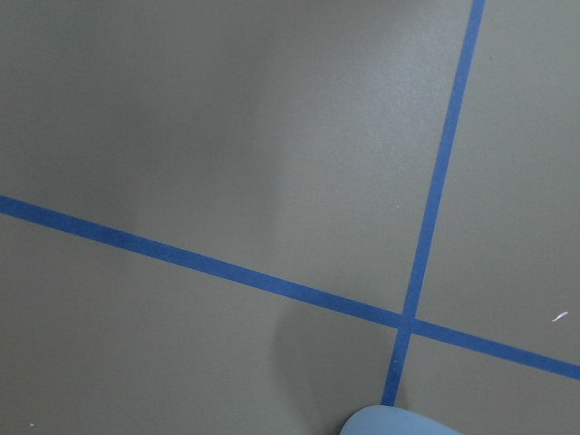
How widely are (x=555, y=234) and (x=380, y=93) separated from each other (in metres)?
0.170

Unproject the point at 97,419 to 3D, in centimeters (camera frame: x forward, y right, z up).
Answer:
(24.2, -11.1, -11.5)

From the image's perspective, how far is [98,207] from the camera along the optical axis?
25.3 centimetres

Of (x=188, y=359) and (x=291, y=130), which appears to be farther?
(x=291, y=130)

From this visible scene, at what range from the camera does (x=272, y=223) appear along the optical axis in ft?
0.897

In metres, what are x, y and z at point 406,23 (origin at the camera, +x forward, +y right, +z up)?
(0.307, 0.085, 0.144)

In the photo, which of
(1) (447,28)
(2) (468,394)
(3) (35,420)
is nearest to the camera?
(3) (35,420)

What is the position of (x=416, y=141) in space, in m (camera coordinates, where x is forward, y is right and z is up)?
(0.300, 0.090, 0.056)

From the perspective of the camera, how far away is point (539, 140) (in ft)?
1.055

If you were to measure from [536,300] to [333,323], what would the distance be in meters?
0.156

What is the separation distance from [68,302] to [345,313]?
6.67 inches

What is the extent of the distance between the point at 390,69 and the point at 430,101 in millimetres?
38

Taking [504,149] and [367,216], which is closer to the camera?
[367,216]

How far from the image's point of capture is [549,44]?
1.090 ft

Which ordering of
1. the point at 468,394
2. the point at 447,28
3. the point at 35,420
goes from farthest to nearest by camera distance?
the point at 447,28 > the point at 468,394 > the point at 35,420

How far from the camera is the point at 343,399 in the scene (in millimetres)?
272

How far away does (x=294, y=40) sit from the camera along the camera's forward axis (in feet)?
0.947

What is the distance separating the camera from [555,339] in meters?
0.309

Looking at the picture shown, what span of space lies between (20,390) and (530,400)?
1.088 feet

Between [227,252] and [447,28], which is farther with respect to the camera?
[447,28]

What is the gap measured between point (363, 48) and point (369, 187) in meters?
0.099

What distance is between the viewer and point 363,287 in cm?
28.2

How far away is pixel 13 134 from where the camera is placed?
0.247m
